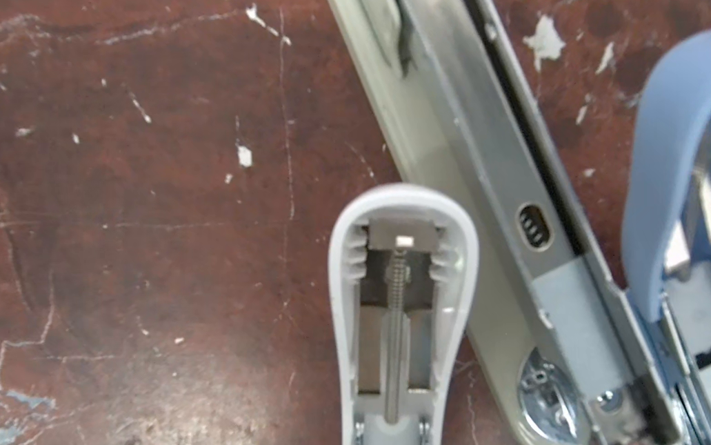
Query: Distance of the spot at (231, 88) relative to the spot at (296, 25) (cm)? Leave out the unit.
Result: 2.3
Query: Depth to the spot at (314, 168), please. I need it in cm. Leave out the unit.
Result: 12.5
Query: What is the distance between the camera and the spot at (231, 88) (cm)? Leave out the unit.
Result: 12.7
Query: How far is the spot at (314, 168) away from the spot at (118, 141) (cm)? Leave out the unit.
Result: 5.1
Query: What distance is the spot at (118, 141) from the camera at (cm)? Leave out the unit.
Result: 12.7
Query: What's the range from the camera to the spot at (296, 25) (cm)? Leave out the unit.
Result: 12.7
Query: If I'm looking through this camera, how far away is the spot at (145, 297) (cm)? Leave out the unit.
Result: 12.5
